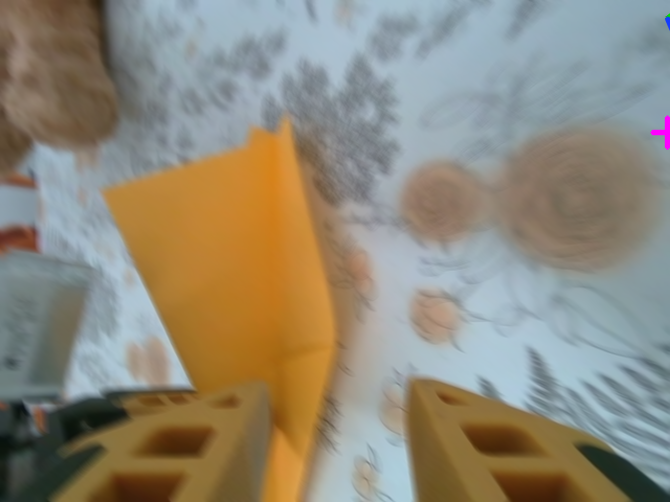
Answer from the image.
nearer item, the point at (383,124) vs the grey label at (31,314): The grey label at (31,314)
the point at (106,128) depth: 287 millimeters
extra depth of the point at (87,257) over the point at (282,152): 228 millimeters
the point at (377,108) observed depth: 157 millimeters
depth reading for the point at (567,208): 114 millimeters
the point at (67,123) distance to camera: 260 millimeters
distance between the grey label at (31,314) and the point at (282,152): 107 millimeters
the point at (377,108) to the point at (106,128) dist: 221 millimeters
